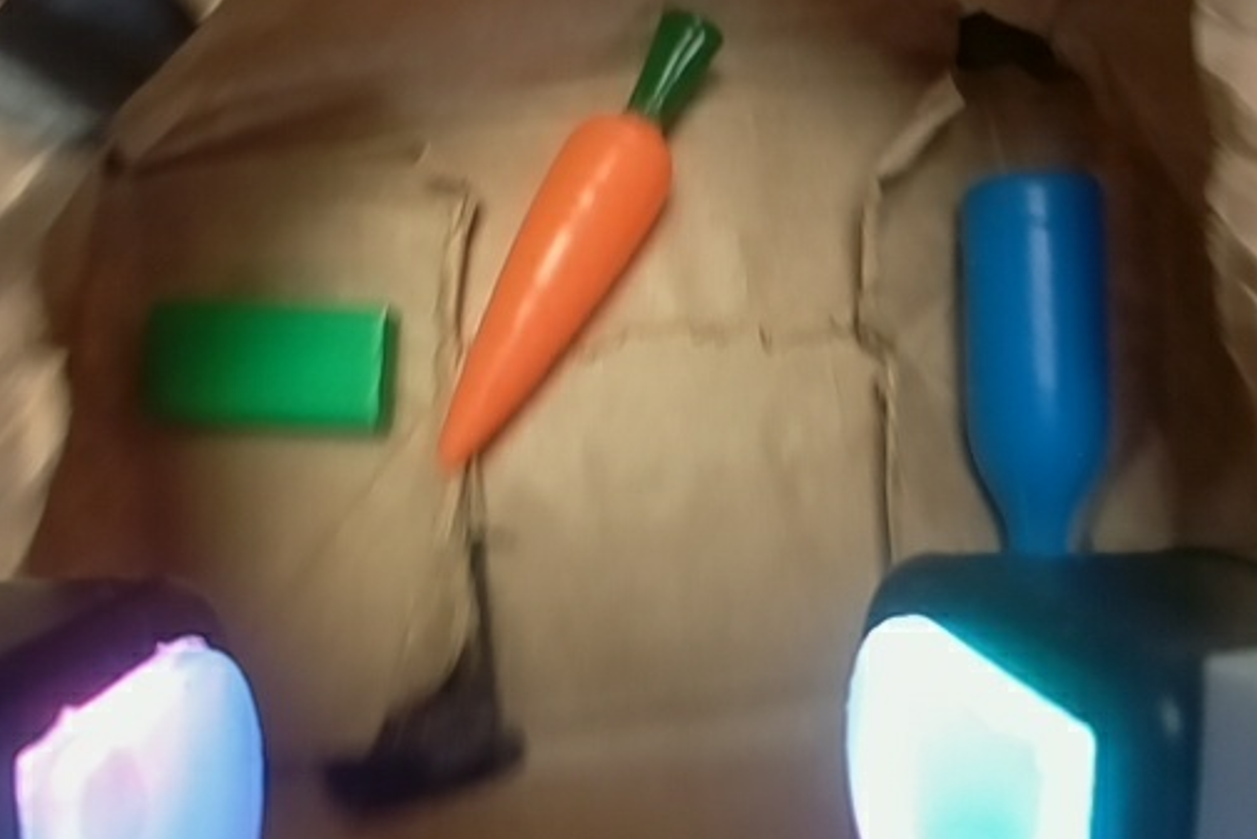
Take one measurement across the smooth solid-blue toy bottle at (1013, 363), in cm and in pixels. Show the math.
Real span: about 3.4 cm
Endpoints: (959, 363), (1108, 363)
Span in pixels = 1108 - 959 = 149 px
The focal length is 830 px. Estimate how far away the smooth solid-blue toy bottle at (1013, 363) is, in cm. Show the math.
Distance from the camera = focal length * real span / span in pixels = 830 * 3.4 / 149 = 18.9 cm
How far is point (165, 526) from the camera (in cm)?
20.7
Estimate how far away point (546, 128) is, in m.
0.220
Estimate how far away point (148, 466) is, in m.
0.209
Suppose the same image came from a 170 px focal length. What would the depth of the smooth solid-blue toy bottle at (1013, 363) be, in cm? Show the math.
Distance from the camera = focal length * real span / span in pixels = 170 * 3.4 / 149 = 3.9 cm
